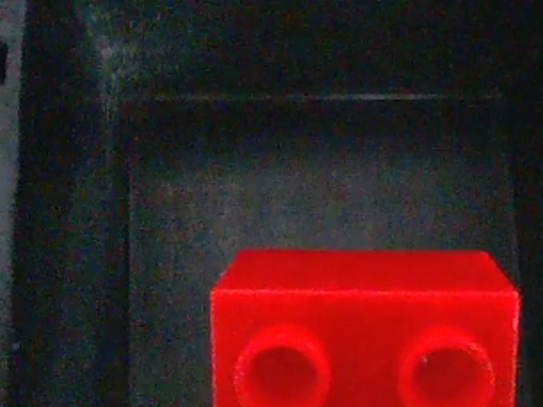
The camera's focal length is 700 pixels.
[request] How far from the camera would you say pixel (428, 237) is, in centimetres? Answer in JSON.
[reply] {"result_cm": 18}
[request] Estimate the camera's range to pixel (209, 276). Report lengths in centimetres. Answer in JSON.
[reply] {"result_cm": 18}
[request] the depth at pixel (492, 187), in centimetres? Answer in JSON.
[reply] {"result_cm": 18}
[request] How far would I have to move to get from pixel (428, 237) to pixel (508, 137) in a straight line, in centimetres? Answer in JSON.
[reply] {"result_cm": 4}
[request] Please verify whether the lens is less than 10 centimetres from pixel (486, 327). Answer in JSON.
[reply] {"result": true}
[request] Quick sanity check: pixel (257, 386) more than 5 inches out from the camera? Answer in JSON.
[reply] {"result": false}
